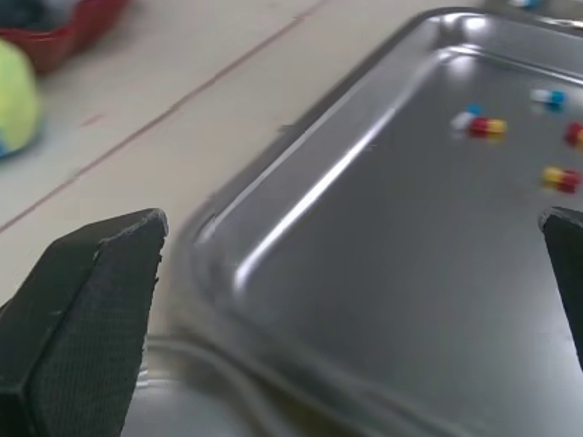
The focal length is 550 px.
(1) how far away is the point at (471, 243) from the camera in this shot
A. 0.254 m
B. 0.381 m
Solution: A
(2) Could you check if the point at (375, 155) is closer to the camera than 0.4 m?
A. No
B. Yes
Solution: B
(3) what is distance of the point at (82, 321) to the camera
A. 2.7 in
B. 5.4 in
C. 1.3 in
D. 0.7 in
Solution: A
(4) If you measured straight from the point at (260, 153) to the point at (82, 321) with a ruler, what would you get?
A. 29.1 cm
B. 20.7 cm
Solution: B
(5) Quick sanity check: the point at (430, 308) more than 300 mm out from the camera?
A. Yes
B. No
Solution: B
